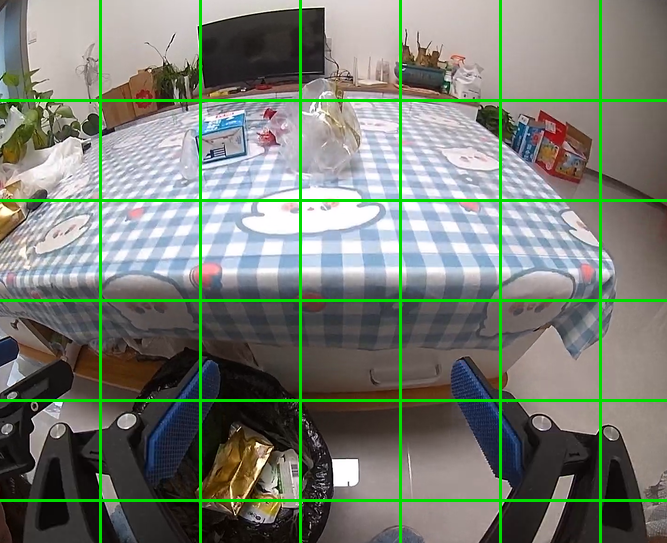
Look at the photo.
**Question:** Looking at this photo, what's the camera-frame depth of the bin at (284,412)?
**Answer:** 0.321 m

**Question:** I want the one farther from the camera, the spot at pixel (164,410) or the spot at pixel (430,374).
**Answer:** the spot at pixel (430,374)

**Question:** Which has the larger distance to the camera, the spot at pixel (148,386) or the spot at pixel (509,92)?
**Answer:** the spot at pixel (509,92)

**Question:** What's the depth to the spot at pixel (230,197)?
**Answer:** 0.270 m

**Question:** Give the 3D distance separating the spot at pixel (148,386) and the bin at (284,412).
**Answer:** 0.195 m

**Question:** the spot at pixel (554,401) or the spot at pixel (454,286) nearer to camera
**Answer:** the spot at pixel (454,286)

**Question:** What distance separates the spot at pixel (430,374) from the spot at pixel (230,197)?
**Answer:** 0.341 m

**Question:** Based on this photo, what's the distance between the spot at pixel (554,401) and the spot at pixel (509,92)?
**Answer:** 1.910 m

